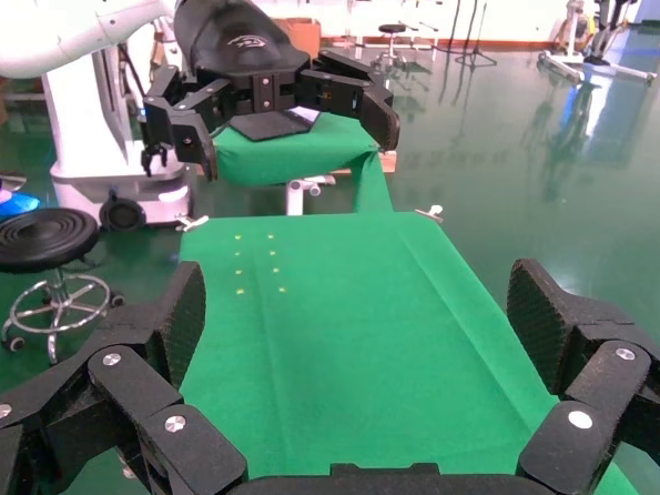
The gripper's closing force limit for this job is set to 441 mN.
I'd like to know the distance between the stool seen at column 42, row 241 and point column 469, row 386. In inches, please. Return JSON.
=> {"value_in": 42.2}
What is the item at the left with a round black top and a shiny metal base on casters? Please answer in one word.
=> Stool
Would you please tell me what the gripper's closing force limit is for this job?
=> It is 441 mN.
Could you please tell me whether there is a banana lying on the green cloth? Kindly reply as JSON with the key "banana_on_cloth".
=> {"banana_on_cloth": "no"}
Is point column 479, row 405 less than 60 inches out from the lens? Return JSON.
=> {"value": true}
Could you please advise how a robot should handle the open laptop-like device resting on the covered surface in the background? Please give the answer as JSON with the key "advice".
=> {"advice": "Grip it gently by the base, keep it level, and avoid pressing on or lifting it by the screen."}
